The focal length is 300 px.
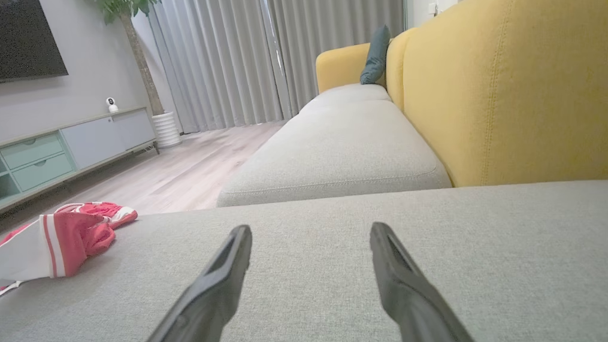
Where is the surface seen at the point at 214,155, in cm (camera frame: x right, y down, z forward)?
(-81.3, -13.7, 273.5)

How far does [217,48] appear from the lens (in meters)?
3.900

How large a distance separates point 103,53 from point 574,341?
387.8 cm

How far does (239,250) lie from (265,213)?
369 mm

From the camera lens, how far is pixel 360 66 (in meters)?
2.741

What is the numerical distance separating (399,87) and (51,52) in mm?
2753

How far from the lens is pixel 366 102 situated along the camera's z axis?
1.541 m

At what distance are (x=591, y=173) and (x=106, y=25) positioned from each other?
396.7cm

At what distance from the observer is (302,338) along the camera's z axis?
0.217 metres

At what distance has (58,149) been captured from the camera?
2167 mm

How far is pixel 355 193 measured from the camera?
2.130 feet

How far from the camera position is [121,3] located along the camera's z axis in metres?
3.112

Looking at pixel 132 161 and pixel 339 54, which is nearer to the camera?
pixel 339 54

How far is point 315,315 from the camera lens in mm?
236

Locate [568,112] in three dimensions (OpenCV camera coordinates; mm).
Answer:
(429, -96, 476)

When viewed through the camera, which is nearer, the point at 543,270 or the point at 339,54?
the point at 543,270

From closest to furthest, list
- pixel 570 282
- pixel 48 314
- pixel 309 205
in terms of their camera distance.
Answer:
1. pixel 570 282
2. pixel 48 314
3. pixel 309 205

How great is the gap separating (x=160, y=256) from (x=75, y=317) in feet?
0.361

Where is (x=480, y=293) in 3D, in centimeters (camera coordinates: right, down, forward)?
(14.5, 10.0, 22.8)

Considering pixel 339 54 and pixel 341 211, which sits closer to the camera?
pixel 341 211

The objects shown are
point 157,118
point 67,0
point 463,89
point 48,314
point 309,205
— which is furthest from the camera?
point 157,118

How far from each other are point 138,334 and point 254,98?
156.01 inches

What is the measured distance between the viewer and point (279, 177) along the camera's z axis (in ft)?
2.335
